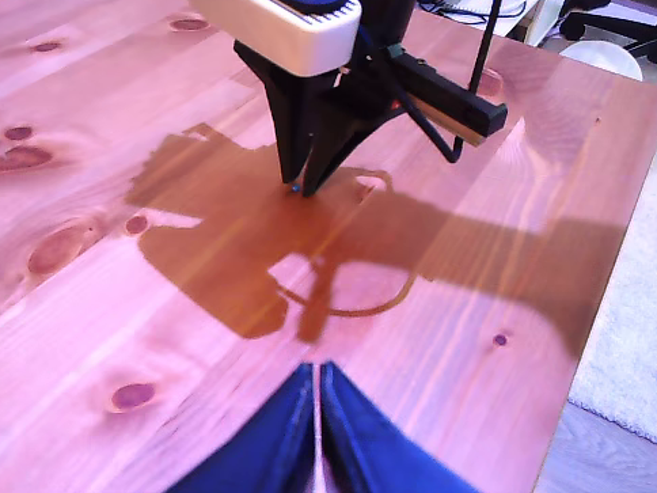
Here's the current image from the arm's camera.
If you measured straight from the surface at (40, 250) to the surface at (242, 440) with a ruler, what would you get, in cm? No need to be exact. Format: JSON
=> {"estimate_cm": 24}
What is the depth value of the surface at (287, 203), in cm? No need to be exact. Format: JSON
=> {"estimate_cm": 34}
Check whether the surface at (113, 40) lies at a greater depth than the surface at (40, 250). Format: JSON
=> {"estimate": true}
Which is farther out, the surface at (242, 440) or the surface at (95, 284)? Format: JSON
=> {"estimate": "surface at (95, 284)"}
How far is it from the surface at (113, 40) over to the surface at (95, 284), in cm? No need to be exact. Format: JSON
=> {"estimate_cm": 24}
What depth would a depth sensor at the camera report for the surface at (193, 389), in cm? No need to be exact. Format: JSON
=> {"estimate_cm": 25}
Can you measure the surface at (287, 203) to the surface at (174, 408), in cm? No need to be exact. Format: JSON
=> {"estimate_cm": 14}
